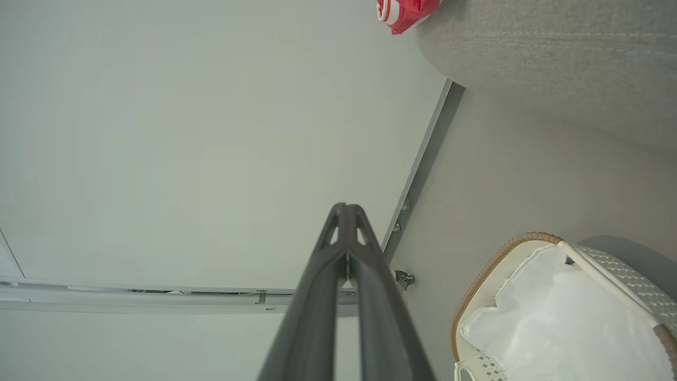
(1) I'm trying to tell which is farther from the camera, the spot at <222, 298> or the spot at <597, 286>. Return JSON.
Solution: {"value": "spot at <222, 298>"}
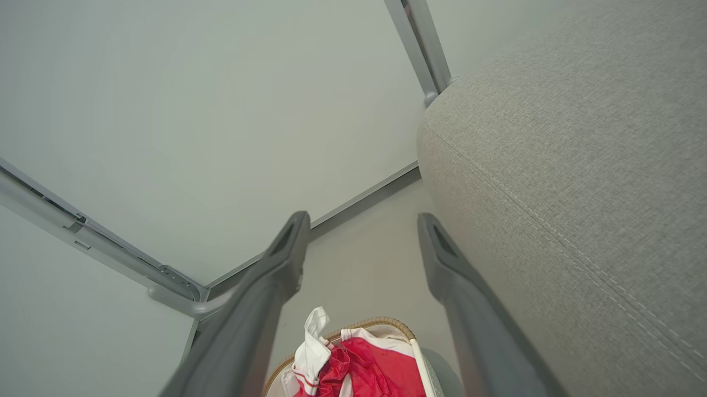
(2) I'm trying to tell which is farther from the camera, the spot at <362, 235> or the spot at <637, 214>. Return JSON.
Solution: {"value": "spot at <362, 235>"}
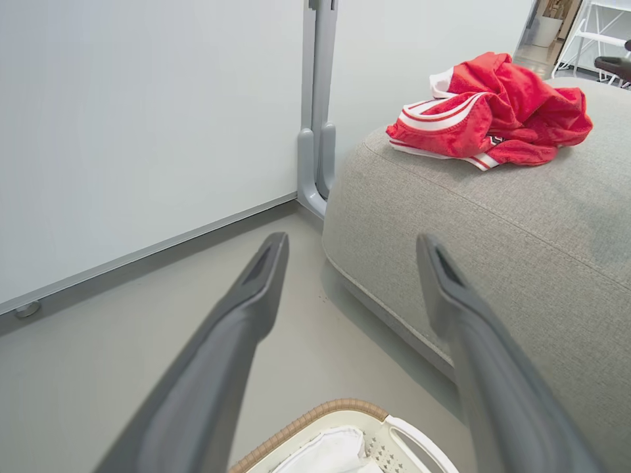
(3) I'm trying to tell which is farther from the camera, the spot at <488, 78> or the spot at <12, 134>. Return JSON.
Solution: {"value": "spot at <12, 134>"}
